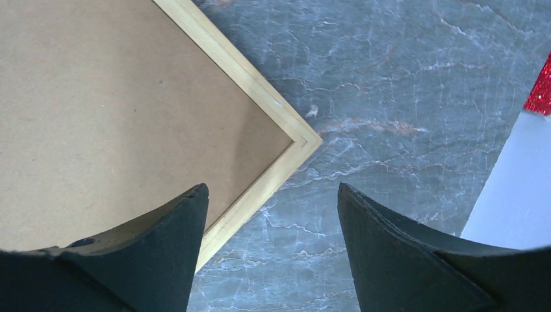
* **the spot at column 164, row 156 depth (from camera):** 7.3 inches
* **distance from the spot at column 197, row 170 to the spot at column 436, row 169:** 7.9 inches
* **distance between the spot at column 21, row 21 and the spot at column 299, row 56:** 6.3 inches
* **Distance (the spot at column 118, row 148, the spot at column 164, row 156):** 1.1 inches
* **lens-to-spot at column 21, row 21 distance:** 6.0 inches
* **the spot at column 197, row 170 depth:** 7.5 inches
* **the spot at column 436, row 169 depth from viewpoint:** 9.5 inches
